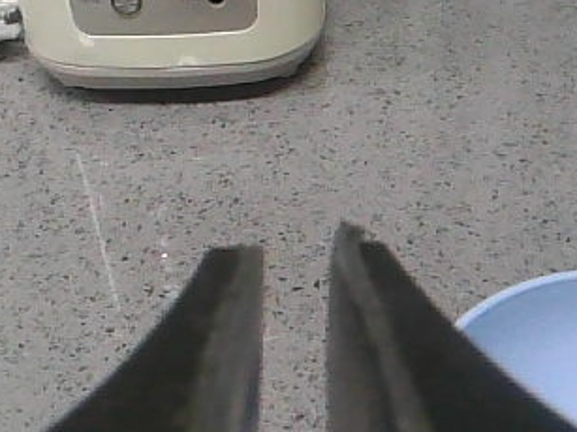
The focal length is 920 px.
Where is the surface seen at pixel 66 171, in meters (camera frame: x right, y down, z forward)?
(-0.100, -0.020, 0.419)

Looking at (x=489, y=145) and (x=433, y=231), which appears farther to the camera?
(x=489, y=145)

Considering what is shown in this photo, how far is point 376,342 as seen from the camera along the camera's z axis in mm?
93

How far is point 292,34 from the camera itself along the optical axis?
43.1 cm

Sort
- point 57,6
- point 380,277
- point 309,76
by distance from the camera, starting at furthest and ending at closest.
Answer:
point 309,76 > point 57,6 > point 380,277

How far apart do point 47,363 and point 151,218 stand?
0.256 ft

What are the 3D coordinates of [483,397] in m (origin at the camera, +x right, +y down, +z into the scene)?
(0.017, 0.016, 0.083)

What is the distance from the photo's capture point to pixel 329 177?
1.343 feet

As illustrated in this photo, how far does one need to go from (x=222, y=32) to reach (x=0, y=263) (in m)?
0.139

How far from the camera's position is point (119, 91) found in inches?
18.23

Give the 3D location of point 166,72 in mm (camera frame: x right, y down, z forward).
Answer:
(-58, -68, 431)

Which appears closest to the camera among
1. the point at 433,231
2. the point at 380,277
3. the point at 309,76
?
the point at 380,277

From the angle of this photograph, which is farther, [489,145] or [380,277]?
[489,145]

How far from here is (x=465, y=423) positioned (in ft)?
0.258

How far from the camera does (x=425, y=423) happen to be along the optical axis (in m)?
0.079

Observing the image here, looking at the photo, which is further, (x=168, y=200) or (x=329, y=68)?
(x=329, y=68)

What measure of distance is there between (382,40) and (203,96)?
0.343ft

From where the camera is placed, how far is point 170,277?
0.371 meters

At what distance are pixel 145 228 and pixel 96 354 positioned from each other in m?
0.065

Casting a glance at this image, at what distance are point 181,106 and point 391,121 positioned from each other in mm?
104

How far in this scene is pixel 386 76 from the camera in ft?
1.523

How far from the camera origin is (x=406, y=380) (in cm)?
8.5

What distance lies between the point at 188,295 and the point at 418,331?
0.085ft
